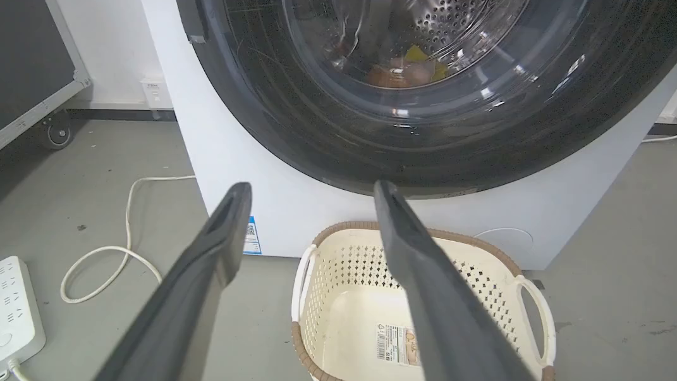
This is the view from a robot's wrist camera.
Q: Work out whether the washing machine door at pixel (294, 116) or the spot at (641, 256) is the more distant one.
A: My answer is the spot at (641, 256).
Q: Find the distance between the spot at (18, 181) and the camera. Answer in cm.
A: The camera is 79.3 centimetres from the spot at (18, 181).
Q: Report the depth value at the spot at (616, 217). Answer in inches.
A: 28.9 inches or so.
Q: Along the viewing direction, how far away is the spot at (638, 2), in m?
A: Roughly 0.270 metres.
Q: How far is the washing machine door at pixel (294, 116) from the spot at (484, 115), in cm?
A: Looks like 22.5 centimetres.
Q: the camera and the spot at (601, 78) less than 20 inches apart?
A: yes
